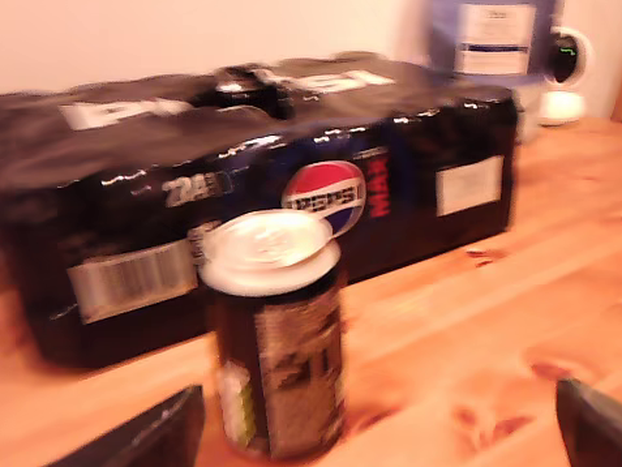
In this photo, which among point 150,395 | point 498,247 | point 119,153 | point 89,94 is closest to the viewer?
point 150,395

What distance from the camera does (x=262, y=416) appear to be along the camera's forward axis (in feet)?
0.932

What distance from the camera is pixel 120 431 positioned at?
0.356 feet

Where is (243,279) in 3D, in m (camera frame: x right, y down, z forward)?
(-0.029, 0.020, 0.254)

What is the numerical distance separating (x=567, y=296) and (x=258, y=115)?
0.268 metres

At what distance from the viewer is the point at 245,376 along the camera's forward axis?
0.906 feet

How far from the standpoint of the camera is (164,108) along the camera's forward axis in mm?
484

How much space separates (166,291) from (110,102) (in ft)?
0.655

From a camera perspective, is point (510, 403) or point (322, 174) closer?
point (510, 403)

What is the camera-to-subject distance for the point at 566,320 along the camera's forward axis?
392 mm

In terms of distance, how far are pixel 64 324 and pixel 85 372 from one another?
0.121 feet

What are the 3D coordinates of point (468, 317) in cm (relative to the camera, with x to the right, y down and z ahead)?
(11.0, 5.9, 40.3)

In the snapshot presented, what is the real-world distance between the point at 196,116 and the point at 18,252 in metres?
0.164

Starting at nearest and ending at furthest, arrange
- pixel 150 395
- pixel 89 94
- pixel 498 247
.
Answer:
pixel 150 395
pixel 498 247
pixel 89 94

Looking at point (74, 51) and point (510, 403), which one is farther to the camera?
point (74, 51)

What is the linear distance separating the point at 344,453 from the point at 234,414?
61 millimetres

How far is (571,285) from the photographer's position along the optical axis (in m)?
0.432

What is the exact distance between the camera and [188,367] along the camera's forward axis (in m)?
0.374

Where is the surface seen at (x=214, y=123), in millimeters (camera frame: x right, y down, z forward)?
(-68, -78, 436)

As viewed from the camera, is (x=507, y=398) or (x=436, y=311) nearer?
(x=507, y=398)

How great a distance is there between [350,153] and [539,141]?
0.428 metres

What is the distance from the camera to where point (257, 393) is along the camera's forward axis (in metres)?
0.278

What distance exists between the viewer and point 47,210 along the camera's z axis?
34.0 centimetres
